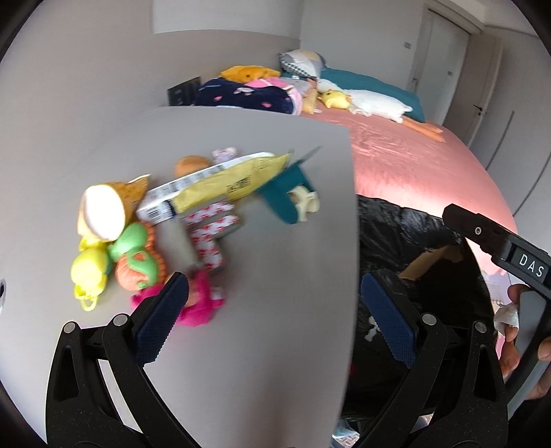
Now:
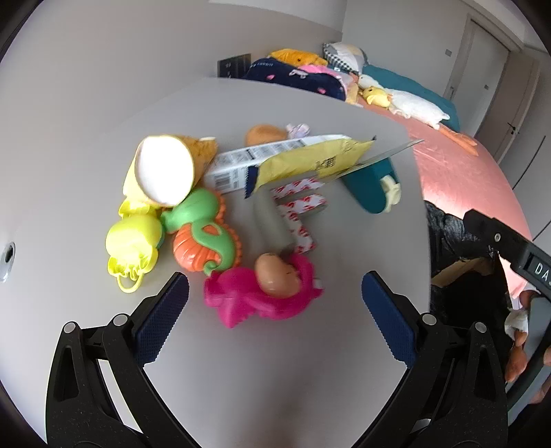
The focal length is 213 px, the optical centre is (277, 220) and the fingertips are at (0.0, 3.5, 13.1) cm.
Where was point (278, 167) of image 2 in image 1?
[190, 197]
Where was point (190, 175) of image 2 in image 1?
[122, 214]
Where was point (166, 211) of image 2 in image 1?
[111, 244]
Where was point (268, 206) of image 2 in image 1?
[179, 233]
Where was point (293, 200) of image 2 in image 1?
[210, 222]
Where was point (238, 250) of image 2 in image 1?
[161, 271]
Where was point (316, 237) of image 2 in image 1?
[229, 253]
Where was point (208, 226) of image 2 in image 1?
[137, 254]
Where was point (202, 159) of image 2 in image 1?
[130, 199]
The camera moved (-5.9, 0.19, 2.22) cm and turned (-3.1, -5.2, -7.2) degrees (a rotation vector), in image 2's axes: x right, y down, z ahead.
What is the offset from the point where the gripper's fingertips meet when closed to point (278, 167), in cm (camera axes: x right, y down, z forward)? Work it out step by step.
Match in image 1: (190, 197)
Lens distortion: too large to triangulate
Depth by eye ≈ 16.3 cm
Right of the camera ≈ 0.0 cm
Down from the camera ≈ -4.2 cm
Offset = (right, down, depth) - fingertips = (0.0, -4.2, 16.3) - (0.0, 3.5, 13.1) = (0.0, -7.7, 3.2) cm
Between the fingers? no
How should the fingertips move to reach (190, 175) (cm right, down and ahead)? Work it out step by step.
Match in image 1: (122, 214)
Lens distortion: too large to triangulate
Depth by eye ≈ 13.8 cm
Right of the camera ≈ -6.1 cm
Down from the camera ≈ -3.1 cm
Offset = (right, down, depth) - fingertips = (-6.1, -3.1, 13.8) - (0.0, 3.5, 13.1) = (-6.1, -6.6, 0.7) cm
Between the fingers? no
